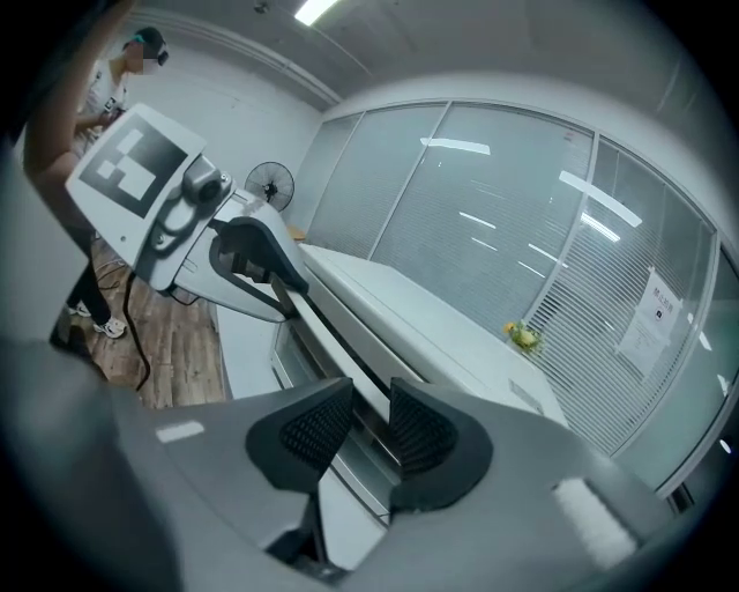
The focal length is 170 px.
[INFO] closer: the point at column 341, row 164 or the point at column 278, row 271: The point at column 278, row 271
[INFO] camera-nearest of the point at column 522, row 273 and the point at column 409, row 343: The point at column 409, row 343
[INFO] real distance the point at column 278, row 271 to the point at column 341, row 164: 2116mm
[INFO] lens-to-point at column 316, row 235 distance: 1885mm
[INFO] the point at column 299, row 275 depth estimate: 154mm
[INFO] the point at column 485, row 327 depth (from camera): 844mm
